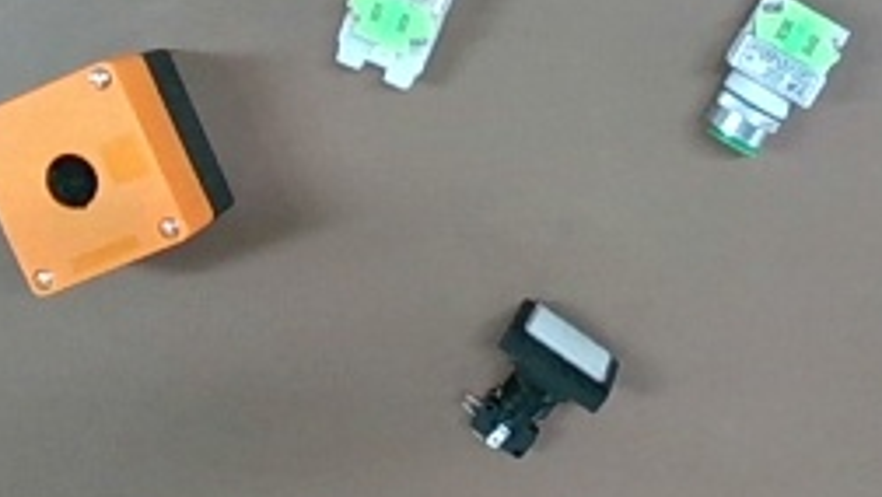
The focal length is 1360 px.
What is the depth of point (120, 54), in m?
0.586
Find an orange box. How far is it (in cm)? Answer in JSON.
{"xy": [96, 169], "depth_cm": 53.1}
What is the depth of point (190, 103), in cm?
58.7
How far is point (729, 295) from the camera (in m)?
0.584
